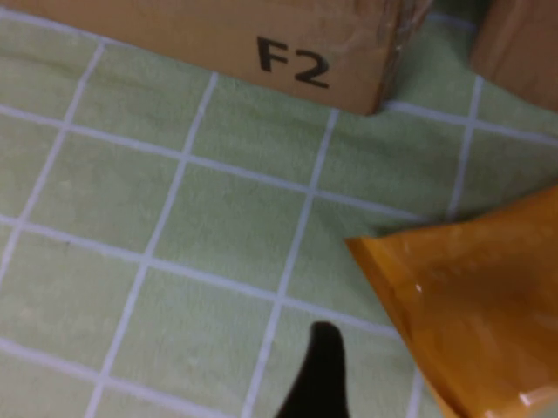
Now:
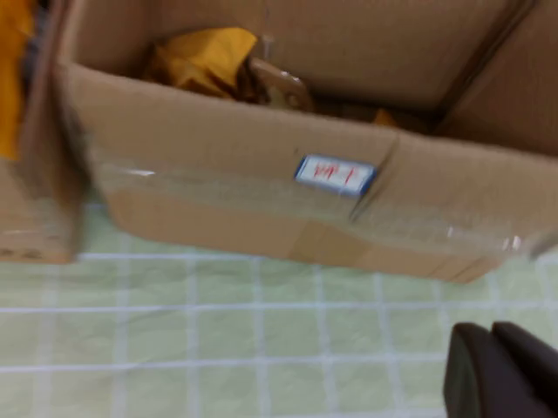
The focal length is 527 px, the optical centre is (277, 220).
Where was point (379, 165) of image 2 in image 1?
out of view
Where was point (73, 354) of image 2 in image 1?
[345, 281]
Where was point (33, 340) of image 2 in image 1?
[282, 236]
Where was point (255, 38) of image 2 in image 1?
out of view
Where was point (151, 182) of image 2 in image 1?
out of view
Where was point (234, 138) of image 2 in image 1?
out of view
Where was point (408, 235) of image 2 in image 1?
out of view
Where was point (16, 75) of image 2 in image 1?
out of view
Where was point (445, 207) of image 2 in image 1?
out of view
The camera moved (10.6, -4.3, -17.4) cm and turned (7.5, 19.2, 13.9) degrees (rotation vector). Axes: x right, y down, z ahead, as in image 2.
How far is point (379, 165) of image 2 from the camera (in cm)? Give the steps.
Match in image 1: out of view, so can't triangulate
Estimated depth ≈ 25.3 cm
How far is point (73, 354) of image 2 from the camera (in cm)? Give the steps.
Match in image 1: (345, 281)
Lens distortion: small
Corrected for the turn = (345, 281) rotated by (-7.5, -19.2, -13.9) degrees = (189, 356)
Shift in x = 189 - 73 = 116 px
Pixels from centre = 189 - 277 = -88 px
Depth = (focal length * move right - pixels from centre * move ahead) / shift = (527 * 10.6 - (-88) * (-17.4)) / 116 = (5586.2 - 1531.2) / 116 = 4055 / 116 = 35.0 cm
